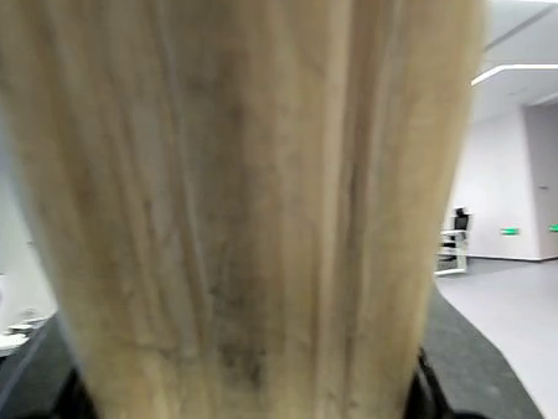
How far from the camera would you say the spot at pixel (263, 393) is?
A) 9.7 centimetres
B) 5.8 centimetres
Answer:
B
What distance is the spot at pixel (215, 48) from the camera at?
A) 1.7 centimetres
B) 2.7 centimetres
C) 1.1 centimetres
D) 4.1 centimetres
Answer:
D
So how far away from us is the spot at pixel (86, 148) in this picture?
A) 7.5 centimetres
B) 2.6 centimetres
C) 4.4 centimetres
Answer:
C
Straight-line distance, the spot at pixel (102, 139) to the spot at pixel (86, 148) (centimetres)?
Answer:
0.2 centimetres.
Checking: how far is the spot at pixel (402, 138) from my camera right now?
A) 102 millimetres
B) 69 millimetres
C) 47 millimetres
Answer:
C
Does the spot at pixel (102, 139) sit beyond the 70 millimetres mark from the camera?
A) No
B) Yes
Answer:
A
